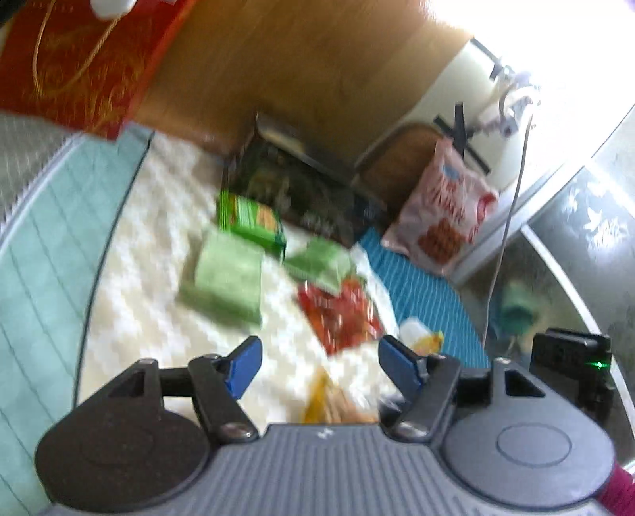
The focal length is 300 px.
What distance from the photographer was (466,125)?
0.456 metres

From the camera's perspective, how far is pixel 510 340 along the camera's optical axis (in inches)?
23.37

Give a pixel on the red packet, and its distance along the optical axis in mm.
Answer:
[337,314], 262 mm

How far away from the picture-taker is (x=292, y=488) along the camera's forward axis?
42mm

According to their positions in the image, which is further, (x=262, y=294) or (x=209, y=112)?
(x=209, y=112)

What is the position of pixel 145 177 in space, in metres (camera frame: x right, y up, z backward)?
(-0.167, 0.088, -0.228)

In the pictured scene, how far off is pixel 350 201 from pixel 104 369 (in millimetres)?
309

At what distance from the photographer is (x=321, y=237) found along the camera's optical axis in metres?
0.377

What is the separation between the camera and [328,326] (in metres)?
0.254

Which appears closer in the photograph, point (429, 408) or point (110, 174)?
point (429, 408)

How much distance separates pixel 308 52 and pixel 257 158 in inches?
6.97

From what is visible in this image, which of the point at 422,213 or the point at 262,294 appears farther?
the point at 422,213

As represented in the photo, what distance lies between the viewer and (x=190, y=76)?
293mm

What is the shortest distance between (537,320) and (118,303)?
74.4 cm

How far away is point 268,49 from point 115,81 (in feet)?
0.643

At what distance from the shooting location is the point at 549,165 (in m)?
0.537

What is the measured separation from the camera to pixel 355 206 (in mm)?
360

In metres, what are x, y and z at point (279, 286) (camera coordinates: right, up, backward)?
(-0.041, -0.013, -0.258)
